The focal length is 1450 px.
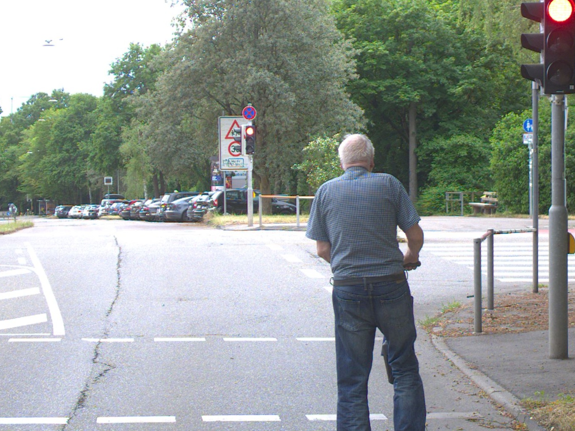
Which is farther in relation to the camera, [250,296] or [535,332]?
[250,296]

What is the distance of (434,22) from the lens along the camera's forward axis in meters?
60.4

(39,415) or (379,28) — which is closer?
(39,415)

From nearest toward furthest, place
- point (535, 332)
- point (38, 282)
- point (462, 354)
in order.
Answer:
point (462, 354), point (535, 332), point (38, 282)

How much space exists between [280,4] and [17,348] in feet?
128

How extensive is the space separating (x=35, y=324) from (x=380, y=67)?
45871 mm

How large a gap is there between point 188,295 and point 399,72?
4375cm

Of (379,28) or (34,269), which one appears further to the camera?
(379,28)

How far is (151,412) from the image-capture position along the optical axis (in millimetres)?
10005

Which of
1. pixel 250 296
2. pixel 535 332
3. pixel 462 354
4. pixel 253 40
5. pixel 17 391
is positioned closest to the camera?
pixel 17 391

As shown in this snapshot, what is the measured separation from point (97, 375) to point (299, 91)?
3972cm

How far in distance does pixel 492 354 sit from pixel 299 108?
126 ft

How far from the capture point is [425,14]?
60295mm

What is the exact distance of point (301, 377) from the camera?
1186 cm

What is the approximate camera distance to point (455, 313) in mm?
17213

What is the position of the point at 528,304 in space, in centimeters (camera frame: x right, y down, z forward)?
(301, 110, 1805)

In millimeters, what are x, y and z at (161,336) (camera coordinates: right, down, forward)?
(-1278, 1227, 14726)

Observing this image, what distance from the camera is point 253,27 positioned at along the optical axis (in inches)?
2032

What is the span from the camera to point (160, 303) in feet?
59.0

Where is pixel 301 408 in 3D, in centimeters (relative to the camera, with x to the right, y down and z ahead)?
(10, 137, 1034)

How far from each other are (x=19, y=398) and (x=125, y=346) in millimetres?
3228

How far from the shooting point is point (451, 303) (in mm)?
18614

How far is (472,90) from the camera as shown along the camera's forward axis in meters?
60.2
